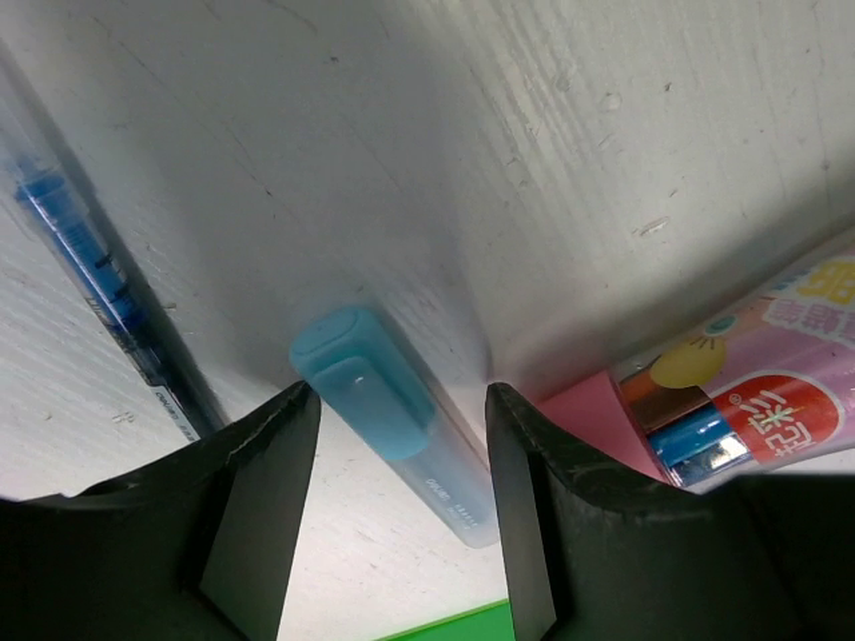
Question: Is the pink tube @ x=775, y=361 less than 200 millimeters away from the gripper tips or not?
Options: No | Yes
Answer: Yes

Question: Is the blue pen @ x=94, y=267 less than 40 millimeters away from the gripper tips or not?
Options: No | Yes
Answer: No

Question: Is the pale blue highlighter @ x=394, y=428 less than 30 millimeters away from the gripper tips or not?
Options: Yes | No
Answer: Yes

